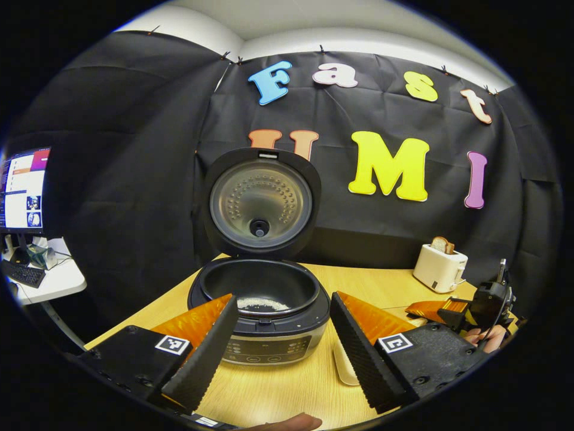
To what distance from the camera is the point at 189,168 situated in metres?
0.768

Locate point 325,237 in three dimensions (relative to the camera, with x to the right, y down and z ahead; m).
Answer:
(0.145, 0.095, 0.694)

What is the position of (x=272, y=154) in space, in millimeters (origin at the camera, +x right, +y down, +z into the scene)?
(-21, -105, 275)

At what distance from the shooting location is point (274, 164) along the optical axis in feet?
0.940

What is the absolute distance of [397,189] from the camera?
1.961ft

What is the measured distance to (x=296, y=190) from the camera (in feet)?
1.047

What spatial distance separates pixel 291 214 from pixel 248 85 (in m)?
0.905

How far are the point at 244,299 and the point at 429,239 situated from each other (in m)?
0.693

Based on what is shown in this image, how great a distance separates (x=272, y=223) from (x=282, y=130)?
571 millimetres

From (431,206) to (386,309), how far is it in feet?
1.503

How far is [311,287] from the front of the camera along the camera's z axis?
0.893 feet

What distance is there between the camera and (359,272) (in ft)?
2.099

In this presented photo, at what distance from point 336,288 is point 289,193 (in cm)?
37.3

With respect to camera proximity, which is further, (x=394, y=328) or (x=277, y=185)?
(x=277, y=185)

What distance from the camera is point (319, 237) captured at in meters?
0.699

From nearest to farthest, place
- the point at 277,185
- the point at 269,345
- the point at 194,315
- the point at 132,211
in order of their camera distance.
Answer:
1. the point at 194,315
2. the point at 269,345
3. the point at 277,185
4. the point at 132,211

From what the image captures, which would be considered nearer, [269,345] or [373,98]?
[269,345]

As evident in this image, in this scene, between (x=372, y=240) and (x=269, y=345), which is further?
(x=372, y=240)

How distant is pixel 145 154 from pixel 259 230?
0.669 metres

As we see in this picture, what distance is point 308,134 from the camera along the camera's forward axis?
694 mm

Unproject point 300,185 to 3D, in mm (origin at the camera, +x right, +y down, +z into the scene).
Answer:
(23, -57, 312)

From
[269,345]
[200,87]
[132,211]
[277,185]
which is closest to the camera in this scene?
[269,345]

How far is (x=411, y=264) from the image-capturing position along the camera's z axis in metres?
0.634
